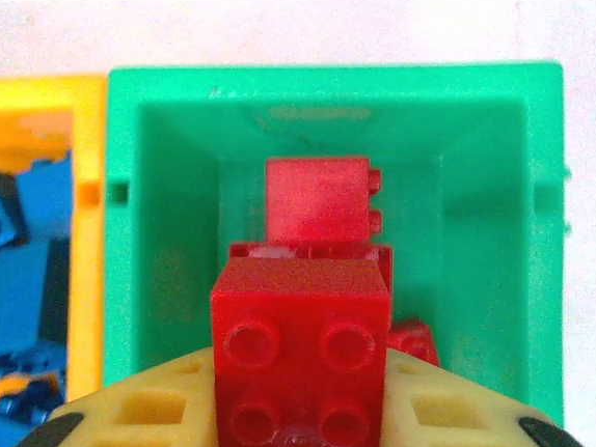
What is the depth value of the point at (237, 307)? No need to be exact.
7 cm, roughly.
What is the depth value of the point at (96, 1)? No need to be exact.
20 cm, roughly.
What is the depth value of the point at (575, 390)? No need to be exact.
17 cm, roughly.
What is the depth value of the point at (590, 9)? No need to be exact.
18 cm, roughly.
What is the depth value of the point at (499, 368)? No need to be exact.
12 cm, roughly.
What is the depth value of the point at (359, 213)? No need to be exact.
15 cm, roughly.
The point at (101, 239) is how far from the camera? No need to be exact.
The point at (101, 239) sits about 11 cm away.
